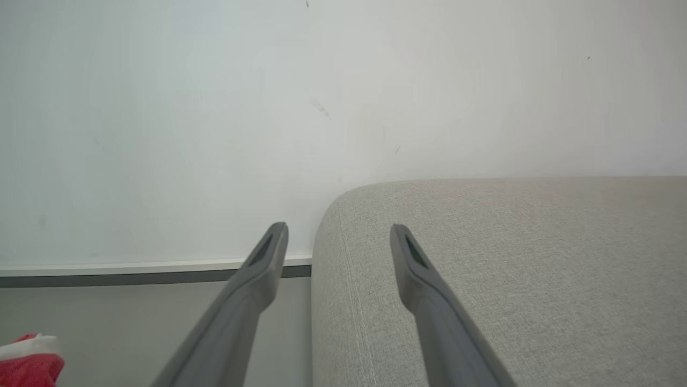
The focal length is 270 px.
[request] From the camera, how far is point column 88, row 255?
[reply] 62 centimetres
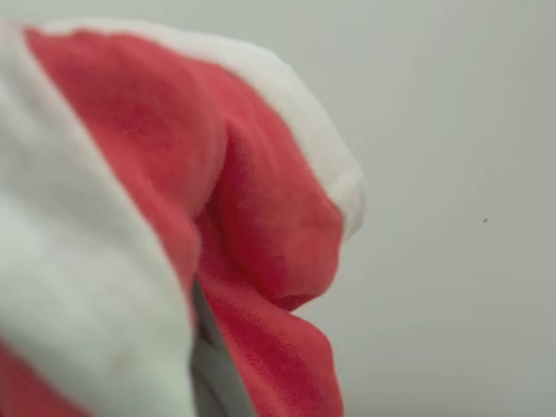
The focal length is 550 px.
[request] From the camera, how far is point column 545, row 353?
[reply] 80 centimetres
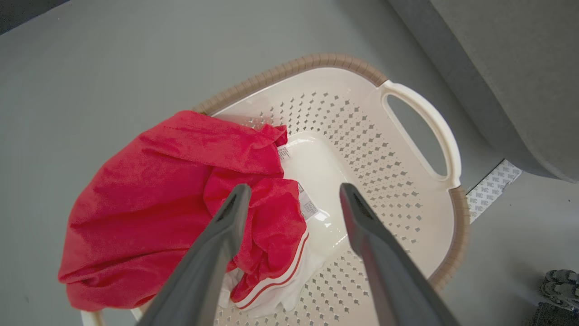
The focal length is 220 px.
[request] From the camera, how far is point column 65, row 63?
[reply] 32 centimetres
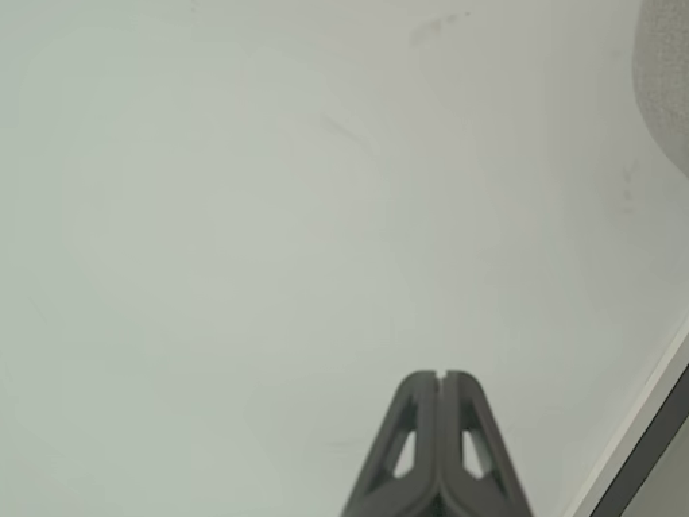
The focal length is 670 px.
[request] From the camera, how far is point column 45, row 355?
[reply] 68 centimetres
